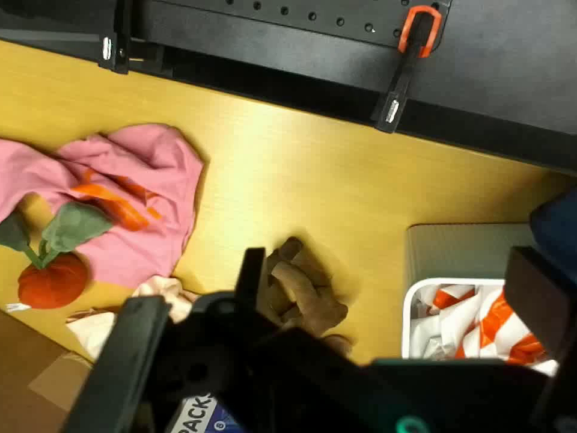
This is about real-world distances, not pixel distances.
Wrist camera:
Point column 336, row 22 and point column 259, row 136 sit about 0.16 metres from each other.
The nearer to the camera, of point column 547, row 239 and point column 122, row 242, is point column 547, row 239.
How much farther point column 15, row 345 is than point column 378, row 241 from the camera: 0.12 metres.
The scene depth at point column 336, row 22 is 0.43 metres.
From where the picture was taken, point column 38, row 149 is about 0.60 metres away.
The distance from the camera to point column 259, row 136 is 0.53 metres.
